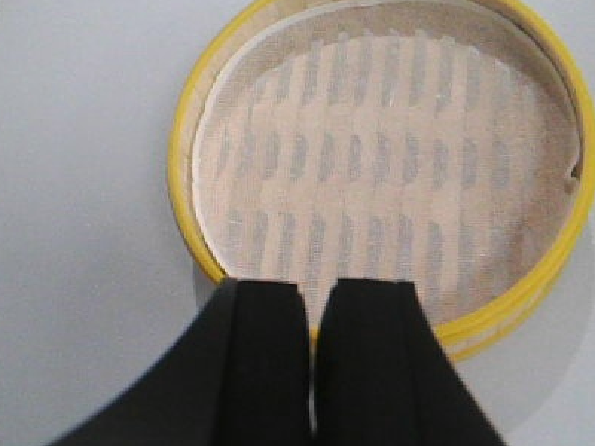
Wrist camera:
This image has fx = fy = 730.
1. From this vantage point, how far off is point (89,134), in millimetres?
It's 478 millimetres away.
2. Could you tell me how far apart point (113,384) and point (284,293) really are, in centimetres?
About 32.8 centimetres apart.
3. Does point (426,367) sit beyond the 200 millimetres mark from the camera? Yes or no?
No
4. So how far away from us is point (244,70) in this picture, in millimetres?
I'd estimate 440 millimetres.
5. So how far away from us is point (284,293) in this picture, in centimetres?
Looks like 11.1 centimetres.
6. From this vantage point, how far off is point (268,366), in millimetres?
94 millimetres, roughly.
